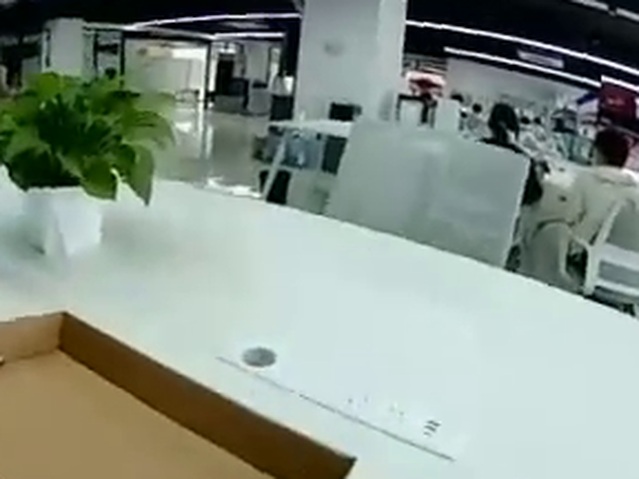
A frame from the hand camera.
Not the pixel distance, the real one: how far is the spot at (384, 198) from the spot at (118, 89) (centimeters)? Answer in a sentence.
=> Measured in 3D, the distance from the spot at (384, 198) to the spot at (118, 89) is 65.4 centimeters.
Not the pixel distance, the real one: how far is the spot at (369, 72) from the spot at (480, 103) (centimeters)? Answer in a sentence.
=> Measured in 3D, the distance from the spot at (369, 72) to the spot at (480, 103) is 170.2 centimeters.
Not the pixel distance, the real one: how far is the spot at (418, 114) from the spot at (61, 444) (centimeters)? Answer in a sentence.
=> Measured in 3D, the distance from the spot at (418, 114) to the spot at (61, 444) is 544.0 centimeters.
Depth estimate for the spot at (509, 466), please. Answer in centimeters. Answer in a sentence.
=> Measured from the camera, the spot at (509, 466) is 40.7 centimeters away.
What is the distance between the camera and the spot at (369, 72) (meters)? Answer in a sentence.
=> The camera is separated from the spot at (369, 72) by 4.927 meters.
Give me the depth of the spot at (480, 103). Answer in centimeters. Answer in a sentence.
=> From the lens, the spot at (480, 103) is about 567.3 centimeters away.
